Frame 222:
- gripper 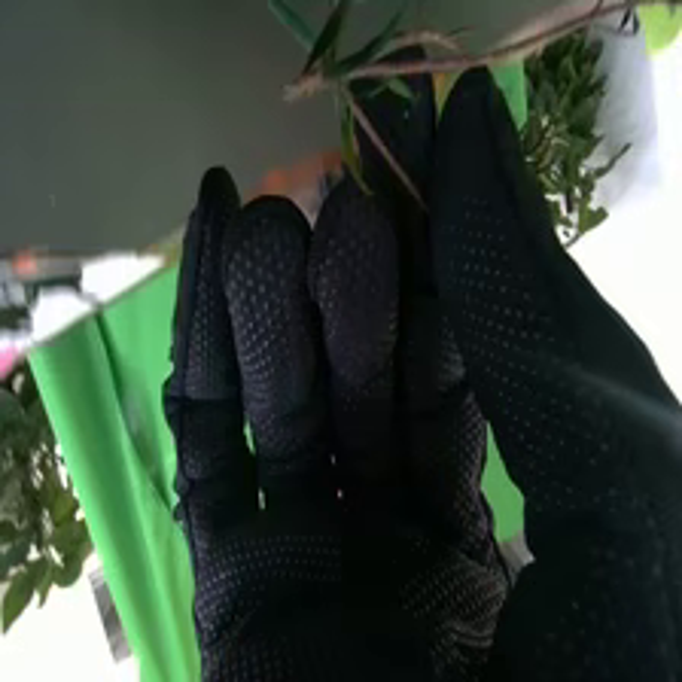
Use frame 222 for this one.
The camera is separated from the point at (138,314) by 4.3 ft.
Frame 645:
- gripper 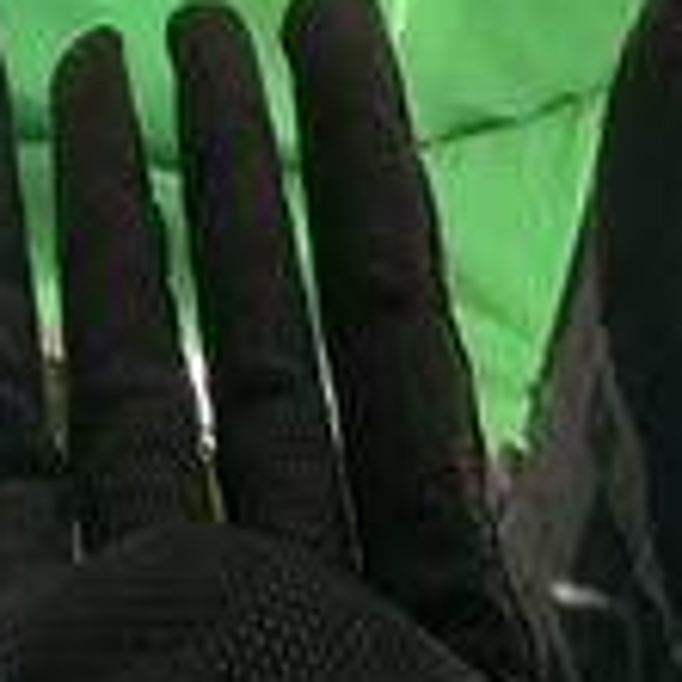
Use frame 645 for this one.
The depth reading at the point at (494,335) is 5.5 ft.
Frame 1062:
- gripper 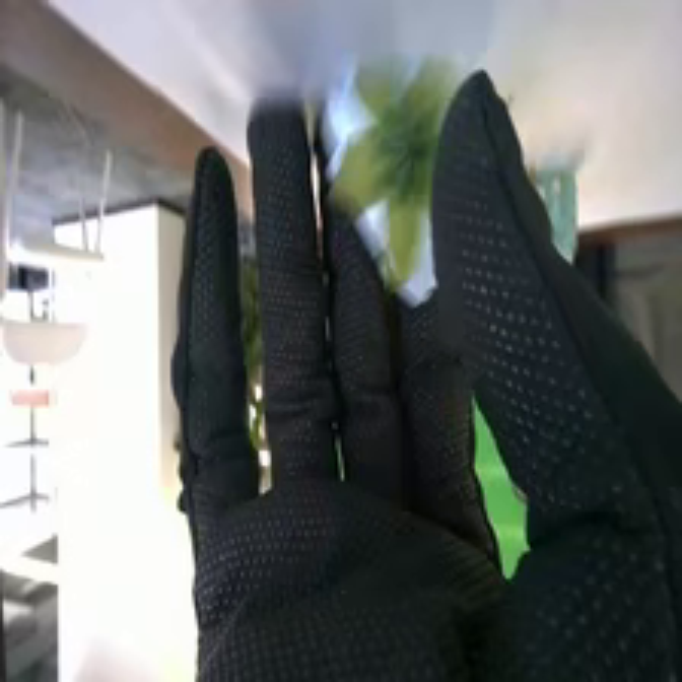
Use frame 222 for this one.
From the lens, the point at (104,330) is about 4.3 ft away.
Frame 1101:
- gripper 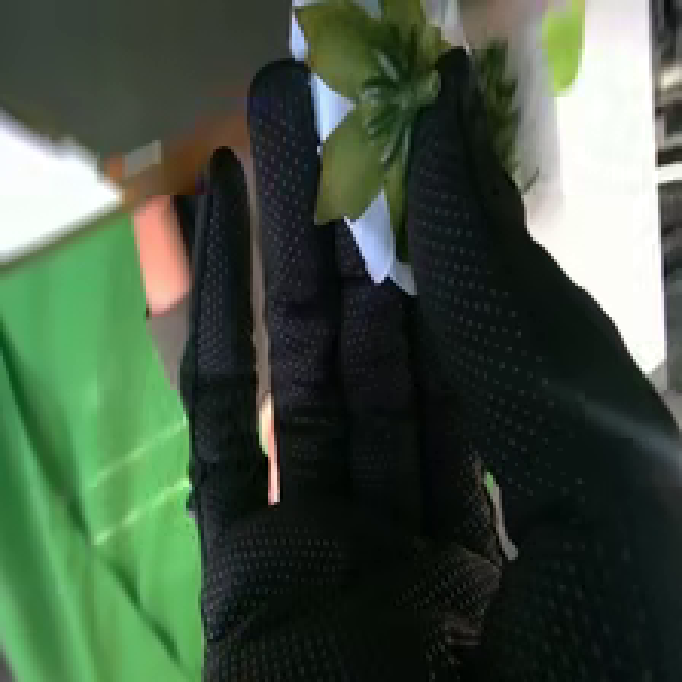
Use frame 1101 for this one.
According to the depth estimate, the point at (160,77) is 0.6 ft from the camera.
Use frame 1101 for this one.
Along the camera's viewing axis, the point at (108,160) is 0.7 ft out.
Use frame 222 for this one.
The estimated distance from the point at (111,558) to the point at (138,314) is 1.9 ft.
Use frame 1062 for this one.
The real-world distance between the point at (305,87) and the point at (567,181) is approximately 0.4 ft.
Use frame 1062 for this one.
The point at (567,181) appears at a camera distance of 0.5 ft.
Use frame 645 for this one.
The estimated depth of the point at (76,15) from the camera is 4.5 ft.
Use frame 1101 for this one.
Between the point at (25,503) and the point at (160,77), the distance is 4.6 ft.
